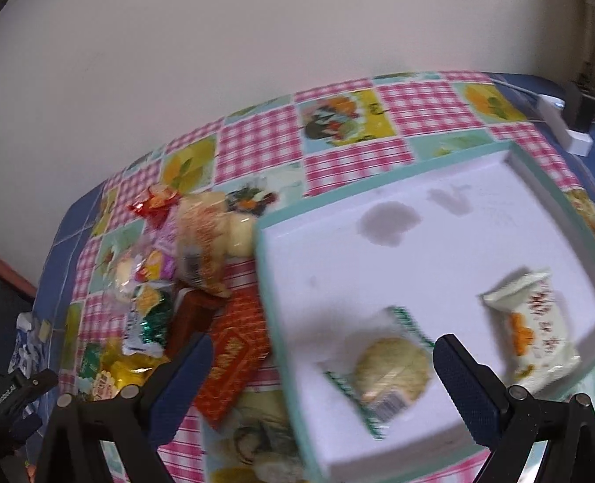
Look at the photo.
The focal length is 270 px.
How far into the scene is the spot at pixel [257, 113], counting from the camera? Round it.
16 inches
How far into the scene is the spot at pixel [526, 184], counting from the camera? Round it.
8 inches
How far into the scene is the spot at pixel [421, 210], counting from the camera? Round it.
9 inches
How far into the scene is the spot at pixel [218, 82], counting from the camera? Round it.
15 inches
How far into the scene is the spot at pixel [159, 266], counting from the camera? Round it.
10 inches
